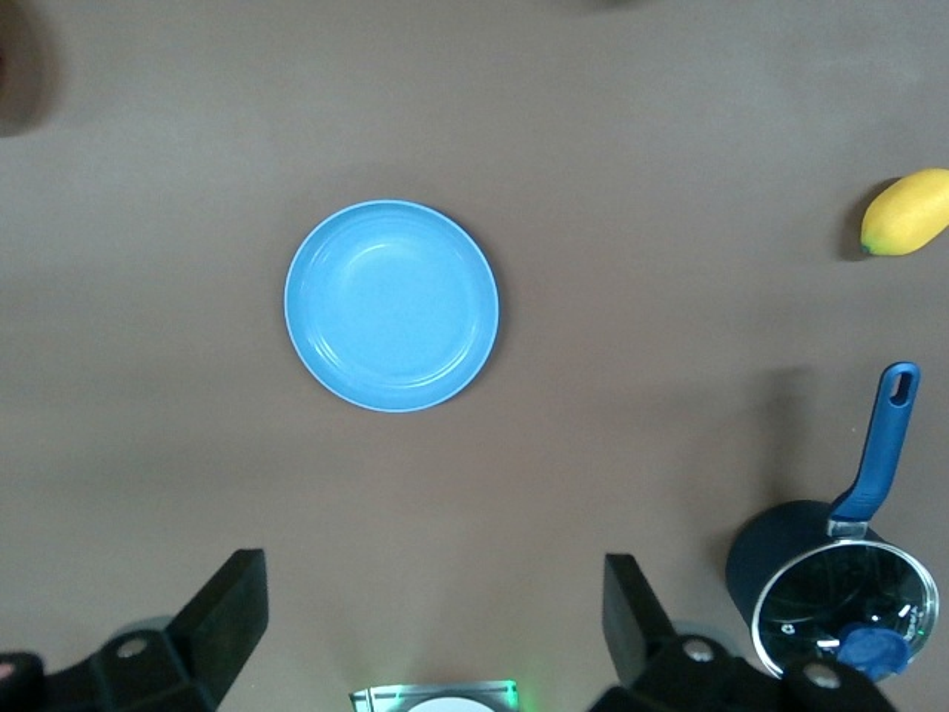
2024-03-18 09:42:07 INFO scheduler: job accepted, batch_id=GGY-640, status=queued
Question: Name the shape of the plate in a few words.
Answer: Round, a circle

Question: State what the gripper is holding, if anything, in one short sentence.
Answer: The gripper is not holding anything.

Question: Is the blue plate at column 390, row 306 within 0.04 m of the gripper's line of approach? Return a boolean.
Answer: False

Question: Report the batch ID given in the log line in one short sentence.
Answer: The batch ID is GGY-640.

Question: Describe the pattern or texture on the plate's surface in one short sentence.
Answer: The plate is plain and smooth with a slightly shiny surface.

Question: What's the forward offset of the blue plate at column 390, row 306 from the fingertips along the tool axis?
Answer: Estimated 0.397 m.

